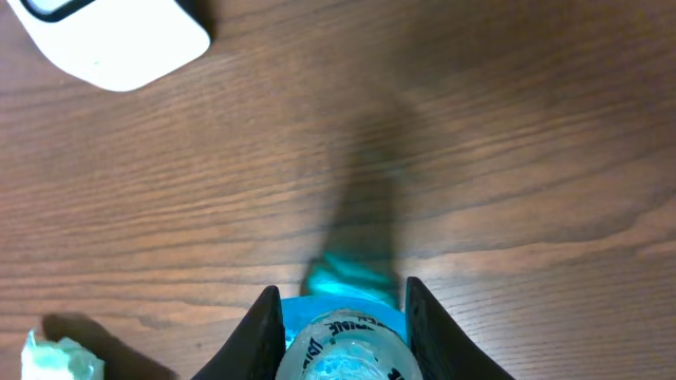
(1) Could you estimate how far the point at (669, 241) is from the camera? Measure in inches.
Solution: Approx. 7.8 inches.
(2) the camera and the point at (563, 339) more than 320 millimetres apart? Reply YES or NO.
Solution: NO.
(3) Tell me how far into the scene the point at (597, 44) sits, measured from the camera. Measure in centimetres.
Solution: Approx. 20.2 centimetres.
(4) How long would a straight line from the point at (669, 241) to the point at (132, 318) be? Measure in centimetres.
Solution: Approx. 37.6 centimetres.
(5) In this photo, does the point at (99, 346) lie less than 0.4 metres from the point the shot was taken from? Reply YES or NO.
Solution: YES.
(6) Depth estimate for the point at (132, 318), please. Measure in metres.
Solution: Approx. 0.276 metres.
